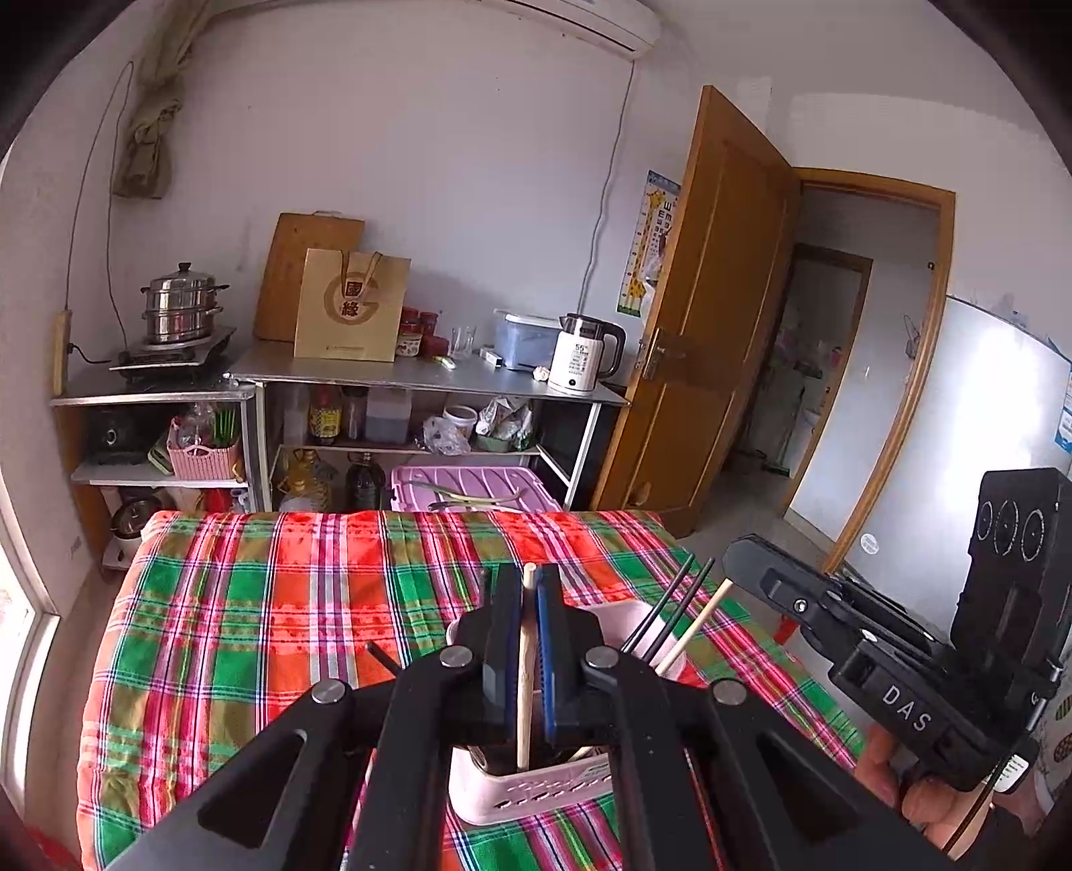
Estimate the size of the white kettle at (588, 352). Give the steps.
Real size: about 23.1 cm
Opposite edges: (580, 392), (595, 318)
Size in the image = sqrt((595 - 580)^2 + (392 - 318)^2) = 76 px
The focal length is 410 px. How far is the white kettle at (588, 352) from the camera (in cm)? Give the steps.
Depth = focal length * real size / size in the image = 410 * 23.1 / 76 = 124.6 cm
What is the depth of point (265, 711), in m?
0.240
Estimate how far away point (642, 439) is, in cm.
148.0
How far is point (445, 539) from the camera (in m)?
0.505
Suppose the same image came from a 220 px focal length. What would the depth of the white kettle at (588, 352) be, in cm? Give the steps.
Depth = focal length * real size / size in the image = 220 * 23.1 / 76 = 66.9 cm
